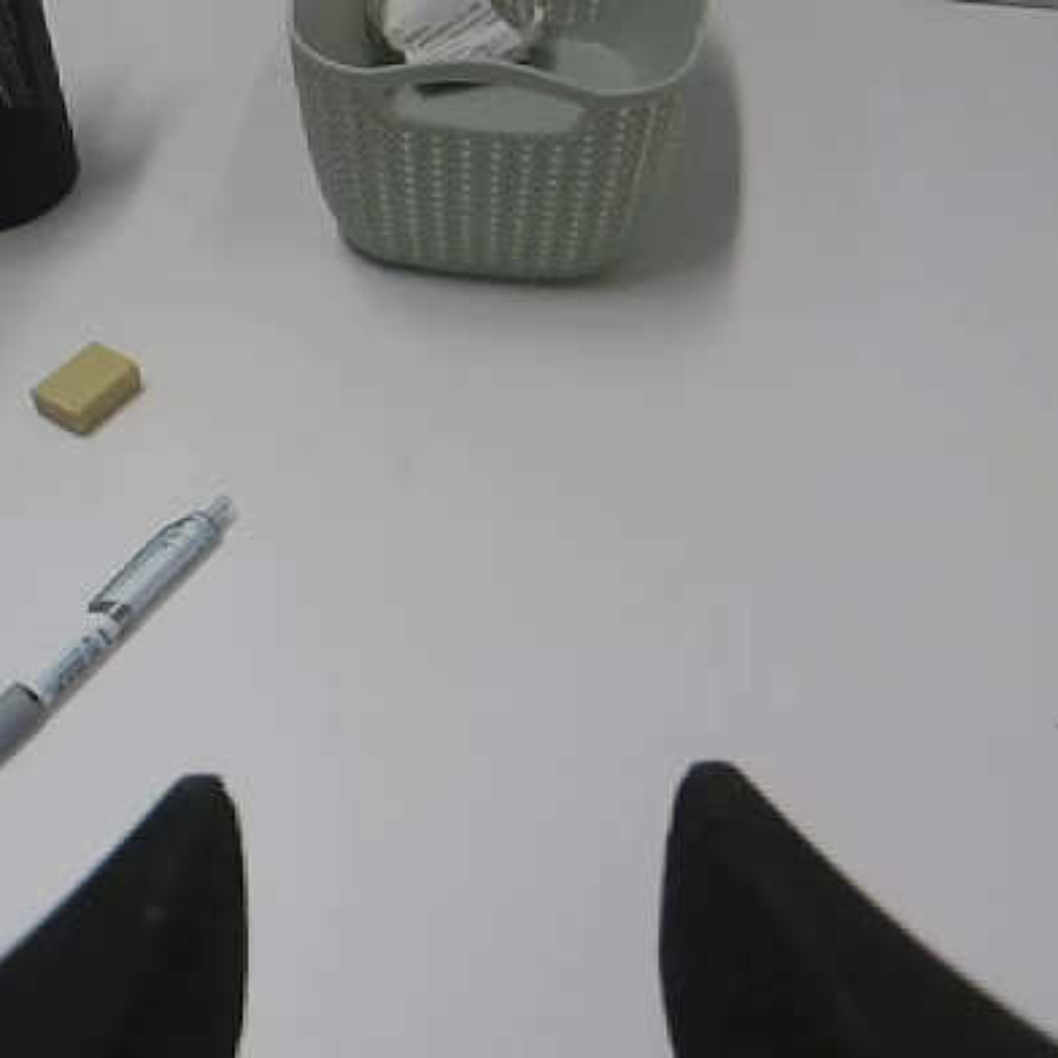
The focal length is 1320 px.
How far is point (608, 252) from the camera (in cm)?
50.7
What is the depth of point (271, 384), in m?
0.478
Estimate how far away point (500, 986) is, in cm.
34.5
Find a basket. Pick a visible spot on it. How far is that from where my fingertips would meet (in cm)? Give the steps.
Where the fingertips would meet: pixel (462, 876), depth ≈ 12.1 cm
Basket: pixel (460, 168), depth ≈ 46.6 cm
Ahead = object depth − fingertip depth = 46.6 − 12.1 = 34.5 cm
Right of the fingertips ≈ -0.4 cm
Down from the fingertips ≈ -17.6 cm
Total distance = √(ahead² + right² + down²) = √(34.5² + (-0.4)² + (-17.6)²) = 38.7 cm
